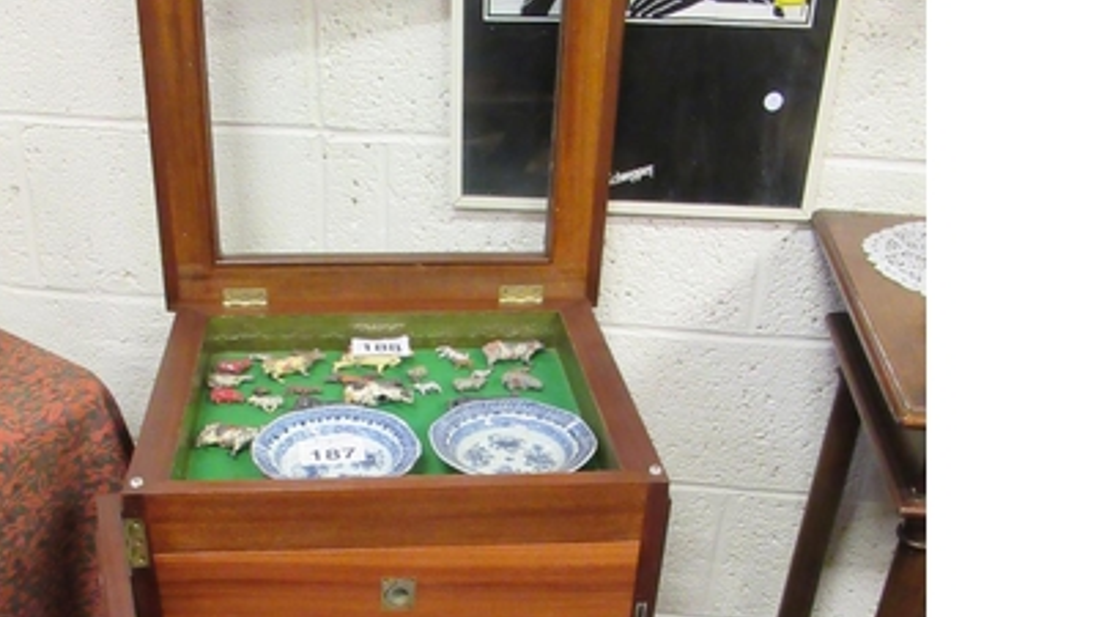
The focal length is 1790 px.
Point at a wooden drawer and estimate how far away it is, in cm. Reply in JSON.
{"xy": [398, 590], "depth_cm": 155.1}
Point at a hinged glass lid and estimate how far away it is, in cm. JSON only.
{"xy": [368, 78], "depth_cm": 179.2}
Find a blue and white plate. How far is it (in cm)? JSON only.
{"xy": [335, 445], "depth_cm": 163.0}
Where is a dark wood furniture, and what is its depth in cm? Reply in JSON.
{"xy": [376, 555], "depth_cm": 152.8}
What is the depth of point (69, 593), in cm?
180.9
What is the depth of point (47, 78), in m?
1.823
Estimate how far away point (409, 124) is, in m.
1.815
